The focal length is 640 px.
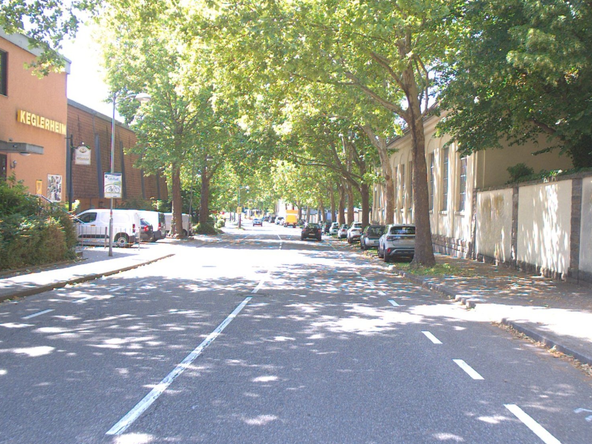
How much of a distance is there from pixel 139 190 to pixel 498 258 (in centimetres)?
3524

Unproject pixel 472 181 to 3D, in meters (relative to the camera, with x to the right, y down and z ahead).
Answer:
(7.82, -1.70, 28.22)

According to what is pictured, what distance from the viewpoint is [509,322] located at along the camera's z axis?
10017mm

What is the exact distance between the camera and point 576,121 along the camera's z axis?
15.6 meters

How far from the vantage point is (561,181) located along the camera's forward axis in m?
17.4

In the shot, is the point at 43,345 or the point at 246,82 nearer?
the point at 43,345

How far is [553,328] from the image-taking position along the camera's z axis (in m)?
8.98

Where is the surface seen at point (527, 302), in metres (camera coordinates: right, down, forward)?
(4.42, 1.46, 12.07)

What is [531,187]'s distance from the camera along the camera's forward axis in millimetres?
19918

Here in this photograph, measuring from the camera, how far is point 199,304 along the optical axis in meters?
12.0

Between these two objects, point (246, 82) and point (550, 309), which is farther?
point (246, 82)

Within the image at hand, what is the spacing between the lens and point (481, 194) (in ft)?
86.6

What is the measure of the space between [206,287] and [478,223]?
15.5m

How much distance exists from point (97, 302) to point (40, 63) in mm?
8867

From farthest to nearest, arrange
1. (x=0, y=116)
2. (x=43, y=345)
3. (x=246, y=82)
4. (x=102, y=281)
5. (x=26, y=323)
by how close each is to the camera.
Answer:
1. (x=0, y=116)
2. (x=246, y=82)
3. (x=102, y=281)
4. (x=26, y=323)
5. (x=43, y=345)

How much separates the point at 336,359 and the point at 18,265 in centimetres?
1239

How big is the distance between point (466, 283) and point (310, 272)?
5.64m

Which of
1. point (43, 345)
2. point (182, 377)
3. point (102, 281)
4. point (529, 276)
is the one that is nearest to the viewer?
point (182, 377)

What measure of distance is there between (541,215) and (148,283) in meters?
11.5

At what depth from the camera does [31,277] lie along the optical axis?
51.3 feet

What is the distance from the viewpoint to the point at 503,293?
536 inches

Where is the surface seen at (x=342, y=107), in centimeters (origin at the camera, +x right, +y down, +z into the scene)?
(198, -461, 2716)

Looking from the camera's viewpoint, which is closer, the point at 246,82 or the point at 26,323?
the point at 26,323
